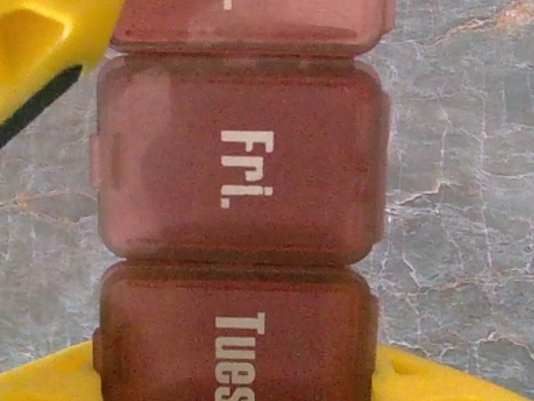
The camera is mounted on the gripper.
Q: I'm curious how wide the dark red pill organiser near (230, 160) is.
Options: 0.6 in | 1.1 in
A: 1.1 in
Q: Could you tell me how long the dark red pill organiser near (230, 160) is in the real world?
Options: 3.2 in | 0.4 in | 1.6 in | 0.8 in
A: 1.6 in
